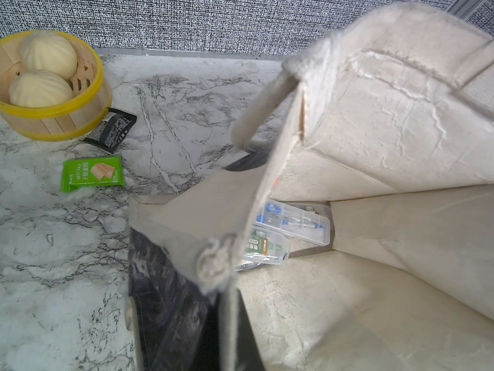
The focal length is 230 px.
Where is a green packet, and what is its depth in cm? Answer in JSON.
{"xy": [93, 175], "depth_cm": 33.0}
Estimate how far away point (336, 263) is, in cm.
30.1
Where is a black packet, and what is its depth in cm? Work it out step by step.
Pixel: (110, 131)
Edge pixels: (97, 146), (123, 111)
Size in pixels = √((123 − 97)² + (146 − 111)²) = 44 px
Actual size ≈ 7.0 cm
Distance = focal length × actual size ÷ size in pixels = 230 × 7.0 ÷ 44 = 36.6 cm
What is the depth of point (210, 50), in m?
0.541
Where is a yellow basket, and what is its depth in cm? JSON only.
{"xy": [43, 124], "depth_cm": 32.2}
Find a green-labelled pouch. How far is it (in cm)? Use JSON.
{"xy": [264, 246], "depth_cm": 26.8}
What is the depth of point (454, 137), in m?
0.135
